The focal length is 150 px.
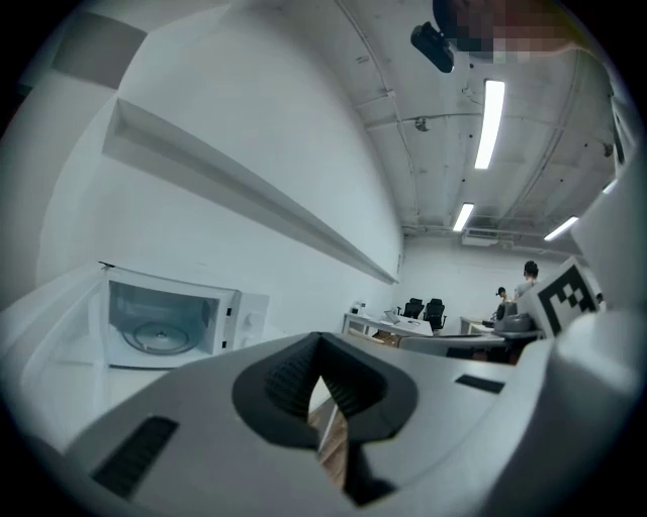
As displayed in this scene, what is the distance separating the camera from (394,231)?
10.078ft

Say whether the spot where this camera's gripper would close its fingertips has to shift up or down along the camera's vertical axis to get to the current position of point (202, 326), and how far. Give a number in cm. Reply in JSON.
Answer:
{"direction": "down", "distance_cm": 17.6}

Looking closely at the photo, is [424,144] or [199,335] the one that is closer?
[199,335]

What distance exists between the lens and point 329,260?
1.382 meters

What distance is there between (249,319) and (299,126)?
1.026 m

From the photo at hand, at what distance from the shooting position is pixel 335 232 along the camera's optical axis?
46.92 inches

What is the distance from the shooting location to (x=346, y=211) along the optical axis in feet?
4.118

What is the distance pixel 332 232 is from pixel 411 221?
3.421 metres

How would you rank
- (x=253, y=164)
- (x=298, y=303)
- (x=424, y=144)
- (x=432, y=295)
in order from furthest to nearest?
(x=432, y=295), (x=424, y=144), (x=298, y=303), (x=253, y=164)

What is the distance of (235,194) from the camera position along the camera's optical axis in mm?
665

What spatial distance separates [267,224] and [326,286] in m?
0.790

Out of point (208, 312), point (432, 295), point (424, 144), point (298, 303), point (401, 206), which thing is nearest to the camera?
point (208, 312)

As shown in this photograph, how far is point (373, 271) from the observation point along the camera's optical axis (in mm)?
2464

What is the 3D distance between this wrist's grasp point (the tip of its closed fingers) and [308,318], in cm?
120.3

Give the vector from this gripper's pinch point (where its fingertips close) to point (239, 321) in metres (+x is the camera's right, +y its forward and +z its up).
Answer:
(-0.239, 0.264, -0.121)

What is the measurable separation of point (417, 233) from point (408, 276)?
1.325 metres

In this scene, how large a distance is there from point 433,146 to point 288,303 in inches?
109.61

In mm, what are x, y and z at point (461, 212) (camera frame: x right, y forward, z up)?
(2599, 2212, 872)

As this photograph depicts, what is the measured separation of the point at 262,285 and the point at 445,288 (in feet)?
15.808

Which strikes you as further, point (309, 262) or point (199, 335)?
point (309, 262)

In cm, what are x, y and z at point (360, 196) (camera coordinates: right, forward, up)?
(38.6, 147.6, 64.3)

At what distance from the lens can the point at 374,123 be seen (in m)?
1.466

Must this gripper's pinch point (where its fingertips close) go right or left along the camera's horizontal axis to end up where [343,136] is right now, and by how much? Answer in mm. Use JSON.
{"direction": "right", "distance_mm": 173}

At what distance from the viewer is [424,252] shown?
413.3 cm

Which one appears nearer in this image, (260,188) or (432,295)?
(260,188)

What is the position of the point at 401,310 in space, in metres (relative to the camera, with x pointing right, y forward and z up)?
(2.329, 4.077, -1.527)

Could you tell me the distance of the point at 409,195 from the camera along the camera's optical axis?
2692mm
